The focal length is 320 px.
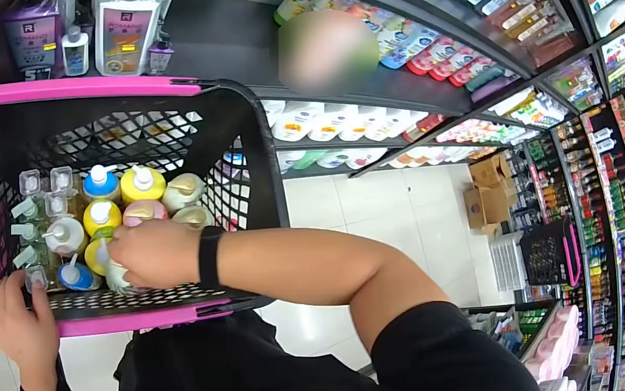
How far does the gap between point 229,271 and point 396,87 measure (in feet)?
2.95

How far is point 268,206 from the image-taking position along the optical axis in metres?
0.52

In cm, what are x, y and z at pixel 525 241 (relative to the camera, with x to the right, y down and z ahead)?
(177.5, 38.7, 223.2)

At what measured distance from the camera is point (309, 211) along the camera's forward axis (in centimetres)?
164.4

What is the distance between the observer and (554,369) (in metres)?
0.97

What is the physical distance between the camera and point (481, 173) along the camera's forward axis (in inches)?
92.64

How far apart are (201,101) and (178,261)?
326 mm

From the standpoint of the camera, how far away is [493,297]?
2.42 meters

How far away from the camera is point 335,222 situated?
5.544 ft

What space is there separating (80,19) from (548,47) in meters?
1.43

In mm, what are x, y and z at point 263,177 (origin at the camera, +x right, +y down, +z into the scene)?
(-81, -30, 530)

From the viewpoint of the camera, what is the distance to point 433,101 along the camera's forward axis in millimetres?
1134

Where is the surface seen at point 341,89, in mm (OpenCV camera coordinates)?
(89, -314, 919)

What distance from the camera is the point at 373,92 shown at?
977 mm

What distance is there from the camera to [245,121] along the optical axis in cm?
54.5
